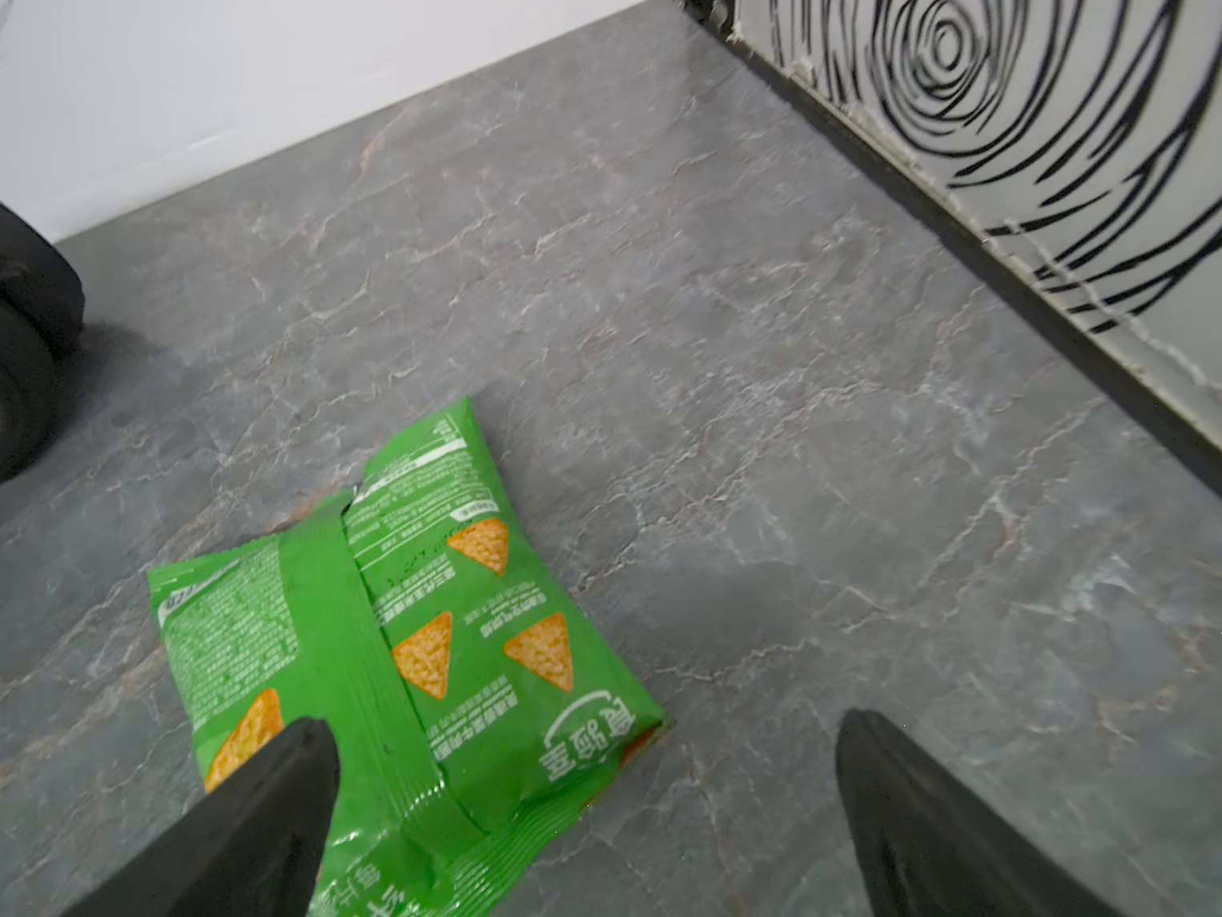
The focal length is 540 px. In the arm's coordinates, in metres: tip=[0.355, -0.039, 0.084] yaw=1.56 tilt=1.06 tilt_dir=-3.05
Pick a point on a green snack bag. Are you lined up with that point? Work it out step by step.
Green snack bag: pixel (391, 621)
Spot straight below the gripper: (617, 764)
Gap right in the picture ≈ -0.059 m
Gap up in the picture ≈ 0.032 m
Picture right, in the arm's axes = (cos(yaw), sin(yaw)) = (cos(1.56), sin(1.56)) = (0.011, 1.000)
Picture up, in the arm's axes = (-sin(yaw), cos(yaw)) = (-1.000, 0.011)
Move = gap right · picture right + gap up · picture up = -0.059 · (0.011, 1.000) + 0.032 · (-1.000, 0.011) = (-0.033, -0.059) m
Target = tip + move = (0.355, -0.039) + (-0.033, -0.059) = (0.322, -0.098) m
Length of the move = √((-0.033)² + (-0.059)²) = 0.068 m
Lined up (within 0.02 m)? 0.068 ≥ 0.02, so no
